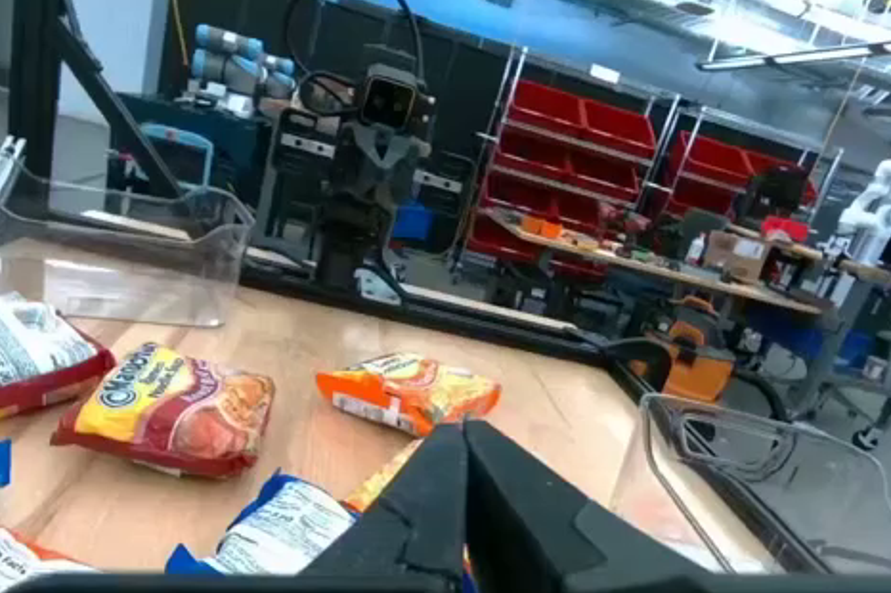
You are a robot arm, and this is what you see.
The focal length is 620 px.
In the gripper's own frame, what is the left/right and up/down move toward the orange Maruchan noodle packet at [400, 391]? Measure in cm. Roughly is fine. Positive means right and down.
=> [-1, 15]
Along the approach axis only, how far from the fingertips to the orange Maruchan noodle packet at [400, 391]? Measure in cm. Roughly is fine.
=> 35
